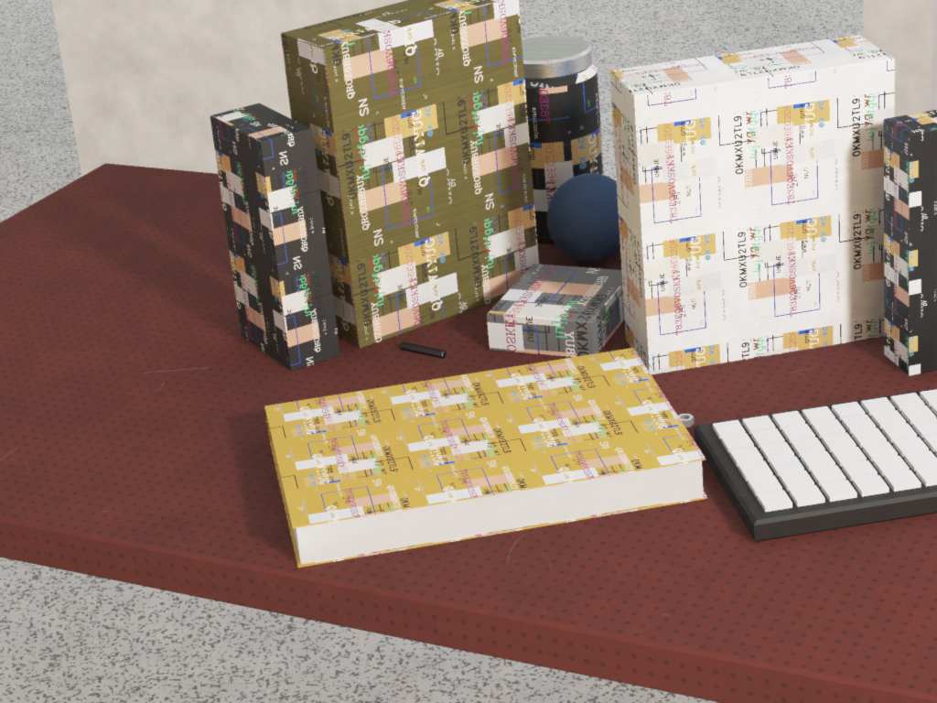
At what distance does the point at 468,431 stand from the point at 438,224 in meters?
0.244

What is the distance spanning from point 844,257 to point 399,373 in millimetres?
310

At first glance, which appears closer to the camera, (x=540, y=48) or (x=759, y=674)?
(x=759, y=674)

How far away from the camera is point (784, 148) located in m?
1.340

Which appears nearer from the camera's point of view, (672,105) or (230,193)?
(672,105)

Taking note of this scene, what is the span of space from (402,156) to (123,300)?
11.11 inches

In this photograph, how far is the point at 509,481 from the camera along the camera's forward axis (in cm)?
121.0

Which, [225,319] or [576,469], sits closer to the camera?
[576,469]

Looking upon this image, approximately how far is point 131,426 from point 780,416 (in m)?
0.431

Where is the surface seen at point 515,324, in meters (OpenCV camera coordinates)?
(0.032, -0.019, 1.428)

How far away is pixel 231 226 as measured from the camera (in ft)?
4.788

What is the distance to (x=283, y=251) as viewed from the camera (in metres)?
1.407

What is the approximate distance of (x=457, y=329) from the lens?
58.37 inches

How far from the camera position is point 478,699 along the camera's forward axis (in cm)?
224.9

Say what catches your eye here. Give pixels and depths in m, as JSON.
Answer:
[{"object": "box", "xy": [558, 311], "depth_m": 1.426}]

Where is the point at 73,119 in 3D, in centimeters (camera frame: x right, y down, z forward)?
(-61.3, -36.0, 322.4)

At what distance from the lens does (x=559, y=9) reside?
476.9 cm

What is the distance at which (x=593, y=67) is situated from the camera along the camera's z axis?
1.588 m
